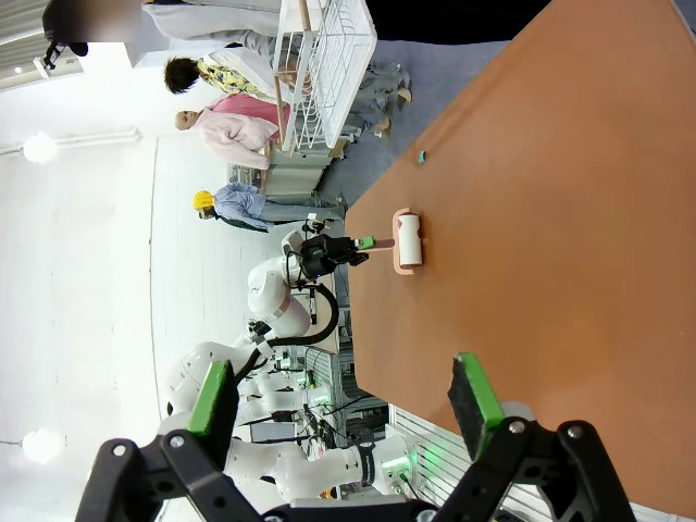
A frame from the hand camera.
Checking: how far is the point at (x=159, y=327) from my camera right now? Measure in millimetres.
3518 millimetres.
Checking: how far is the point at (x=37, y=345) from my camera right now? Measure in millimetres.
3065 millimetres.
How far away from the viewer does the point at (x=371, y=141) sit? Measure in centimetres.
334.8 centimetres.
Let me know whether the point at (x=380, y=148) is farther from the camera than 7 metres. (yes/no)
No.
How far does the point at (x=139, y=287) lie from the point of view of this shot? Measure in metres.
3.525 metres.
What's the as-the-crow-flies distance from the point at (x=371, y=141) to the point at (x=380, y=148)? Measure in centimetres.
21.6 centimetres.
